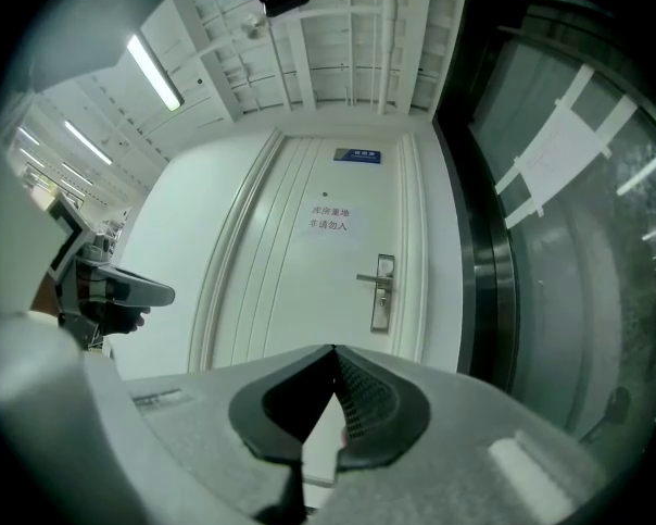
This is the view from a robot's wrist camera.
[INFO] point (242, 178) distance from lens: 0.94 metres
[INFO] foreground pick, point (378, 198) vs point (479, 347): point (479, 347)
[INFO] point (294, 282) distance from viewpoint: 0.74 metres
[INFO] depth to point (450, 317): 0.56 metres
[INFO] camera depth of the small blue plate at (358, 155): 0.92 metres
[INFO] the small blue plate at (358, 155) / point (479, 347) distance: 1.18 metres
